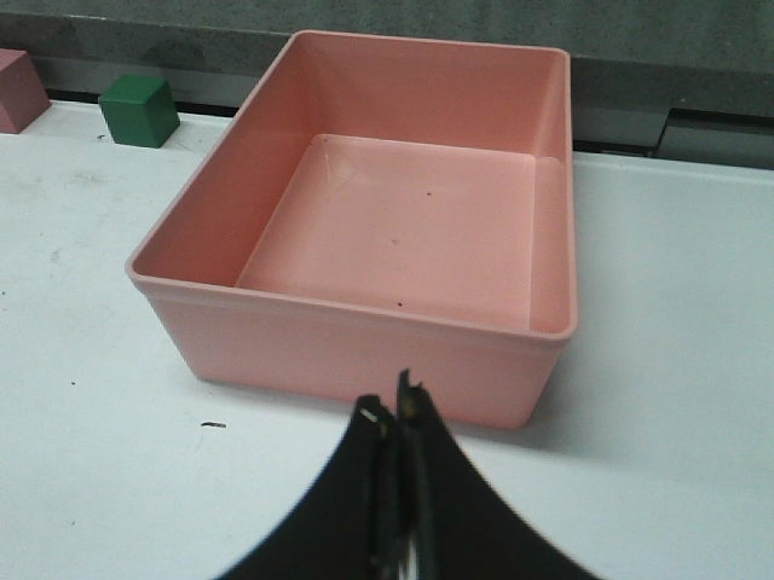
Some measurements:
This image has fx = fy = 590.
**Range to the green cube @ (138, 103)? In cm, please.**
55.4 cm

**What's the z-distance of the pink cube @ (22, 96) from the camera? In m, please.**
0.603 m

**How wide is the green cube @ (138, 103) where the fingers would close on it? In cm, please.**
6.4 cm

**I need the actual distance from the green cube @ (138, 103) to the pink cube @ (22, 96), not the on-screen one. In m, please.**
0.147 m

